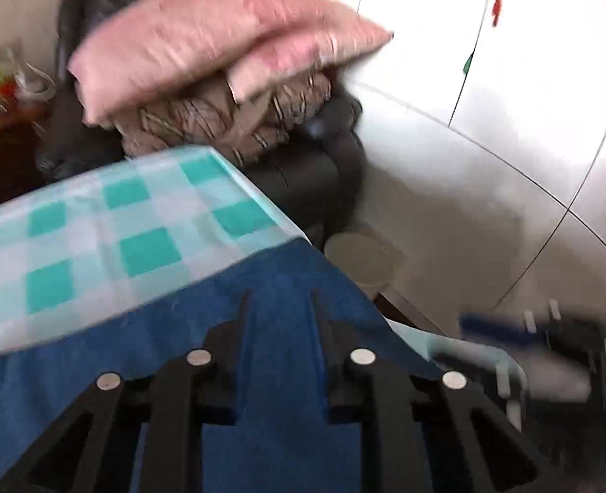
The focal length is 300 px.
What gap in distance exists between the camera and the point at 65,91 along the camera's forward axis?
2.072 ft

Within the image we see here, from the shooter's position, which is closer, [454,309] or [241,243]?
[241,243]

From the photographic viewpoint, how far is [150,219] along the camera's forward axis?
296 mm

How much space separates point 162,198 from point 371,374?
32.3 centimetres

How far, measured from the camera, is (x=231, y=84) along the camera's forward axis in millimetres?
598

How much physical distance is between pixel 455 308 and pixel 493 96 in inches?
25.57

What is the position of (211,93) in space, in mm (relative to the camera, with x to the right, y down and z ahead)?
(-204, -344, 594)

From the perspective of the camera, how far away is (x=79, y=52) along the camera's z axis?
50.6 cm

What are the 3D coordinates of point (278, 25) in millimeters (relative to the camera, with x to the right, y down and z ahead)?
(-45, -469, 515)

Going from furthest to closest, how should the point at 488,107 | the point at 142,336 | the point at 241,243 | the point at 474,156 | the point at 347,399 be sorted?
the point at 474,156 > the point at 488,107 > the point at 241,243 > the point at 142,336 > the point at 347,399

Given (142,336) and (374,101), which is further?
(374,101)

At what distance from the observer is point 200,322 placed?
17.5 cm

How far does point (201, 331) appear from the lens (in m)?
0.17

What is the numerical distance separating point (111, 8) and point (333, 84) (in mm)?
786

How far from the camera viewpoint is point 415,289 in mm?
983

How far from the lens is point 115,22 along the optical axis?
450mm

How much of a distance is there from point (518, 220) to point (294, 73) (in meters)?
0.69

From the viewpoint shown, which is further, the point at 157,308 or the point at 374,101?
the point at 374,101

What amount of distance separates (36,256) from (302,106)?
2.204 ft

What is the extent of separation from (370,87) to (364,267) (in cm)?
58.3

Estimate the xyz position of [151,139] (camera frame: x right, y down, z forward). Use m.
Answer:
(-0.285, -0.199, 0.492)

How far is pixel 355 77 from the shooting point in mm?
836

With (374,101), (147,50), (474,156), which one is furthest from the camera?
(374,101)
